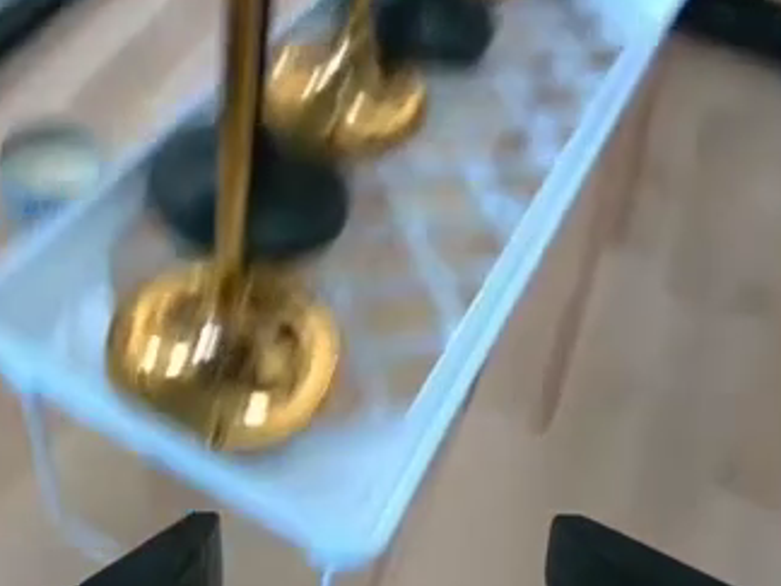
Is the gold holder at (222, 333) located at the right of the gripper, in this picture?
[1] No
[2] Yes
[1]
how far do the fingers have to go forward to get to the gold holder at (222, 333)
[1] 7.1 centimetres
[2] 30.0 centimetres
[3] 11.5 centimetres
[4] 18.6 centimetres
[3]
